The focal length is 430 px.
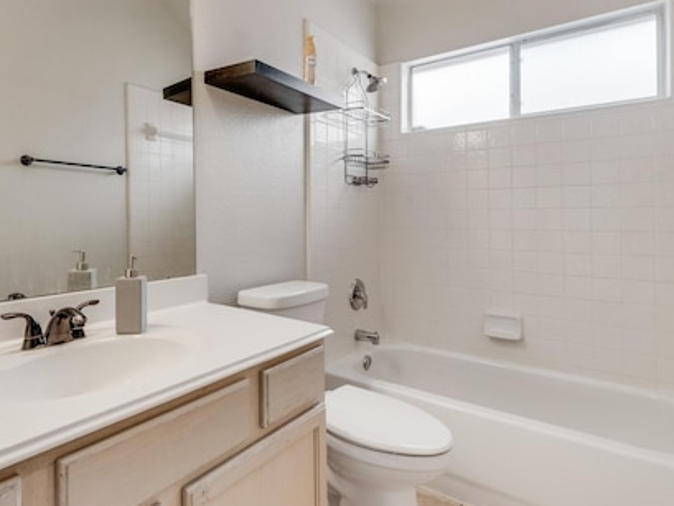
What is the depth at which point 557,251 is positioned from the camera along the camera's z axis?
2353mm

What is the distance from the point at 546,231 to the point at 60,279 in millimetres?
2211

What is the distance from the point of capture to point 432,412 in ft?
6.24

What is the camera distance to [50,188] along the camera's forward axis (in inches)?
39.6

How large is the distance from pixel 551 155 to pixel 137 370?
2177 millimetres

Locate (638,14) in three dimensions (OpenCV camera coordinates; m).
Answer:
(1.40, -1.14, 2.21)

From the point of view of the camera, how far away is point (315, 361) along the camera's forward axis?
116 centimetres

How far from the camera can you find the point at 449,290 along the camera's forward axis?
8.54 feet

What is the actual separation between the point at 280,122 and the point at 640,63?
1741mm

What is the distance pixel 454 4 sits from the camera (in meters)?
2.45

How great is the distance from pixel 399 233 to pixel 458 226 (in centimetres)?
34

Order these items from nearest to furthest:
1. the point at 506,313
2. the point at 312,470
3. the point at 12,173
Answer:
the point at 12,173, the point at 312,470, the point at 506,313

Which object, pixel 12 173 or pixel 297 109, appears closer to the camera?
pixel 12 173

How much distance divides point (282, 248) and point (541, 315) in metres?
1.40

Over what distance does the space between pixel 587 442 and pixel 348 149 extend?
1.61m

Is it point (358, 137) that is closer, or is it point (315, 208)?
point (315, 208)

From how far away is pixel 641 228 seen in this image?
7.23ft

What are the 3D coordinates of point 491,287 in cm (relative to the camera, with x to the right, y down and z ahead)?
(80, 17, 250)

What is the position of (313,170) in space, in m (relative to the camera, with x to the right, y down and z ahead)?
(-0.13, -0.41, 2.07)

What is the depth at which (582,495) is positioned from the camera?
5.59 feet

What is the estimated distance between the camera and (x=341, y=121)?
7.59 ft

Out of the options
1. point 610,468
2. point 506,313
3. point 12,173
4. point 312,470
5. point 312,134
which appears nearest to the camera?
point 12,173

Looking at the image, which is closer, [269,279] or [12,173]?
[12,173]
